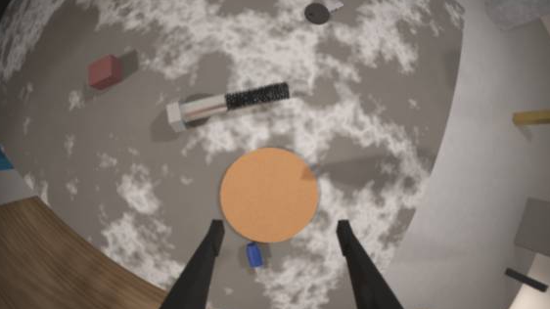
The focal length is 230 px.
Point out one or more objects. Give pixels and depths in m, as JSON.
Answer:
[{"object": "coaster", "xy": [269, 195], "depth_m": 0.191}, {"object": "block", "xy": [105, 72], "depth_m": 0.157}, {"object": "plug", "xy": [254, 257], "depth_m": 0.184}, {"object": "key", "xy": [320, 12], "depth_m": 0.189}, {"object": "bolt", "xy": [221, 104], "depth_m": 0.169}]

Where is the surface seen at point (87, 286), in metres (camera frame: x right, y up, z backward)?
(-0.464, -0.319, -0.348)

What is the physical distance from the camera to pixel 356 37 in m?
0.196

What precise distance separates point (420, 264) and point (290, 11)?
1.681m

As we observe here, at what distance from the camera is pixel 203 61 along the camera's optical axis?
18.6 cm

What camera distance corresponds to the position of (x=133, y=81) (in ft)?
0.591

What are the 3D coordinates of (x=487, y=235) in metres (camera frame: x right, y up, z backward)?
(1.892, -0.744, -1.273)

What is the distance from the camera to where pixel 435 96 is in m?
0.207

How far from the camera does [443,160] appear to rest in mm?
1182

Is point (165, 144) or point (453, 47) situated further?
point (453, 47)

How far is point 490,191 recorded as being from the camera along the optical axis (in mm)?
1250

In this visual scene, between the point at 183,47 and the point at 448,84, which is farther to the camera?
the point at 448,84

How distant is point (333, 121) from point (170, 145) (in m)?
0.148

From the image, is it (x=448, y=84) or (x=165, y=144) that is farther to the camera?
(x=448, y=84)

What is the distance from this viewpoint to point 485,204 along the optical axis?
124.9cm

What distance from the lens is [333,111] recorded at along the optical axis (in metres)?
0.197

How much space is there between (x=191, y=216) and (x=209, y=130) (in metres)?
0.079

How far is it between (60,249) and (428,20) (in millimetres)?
911
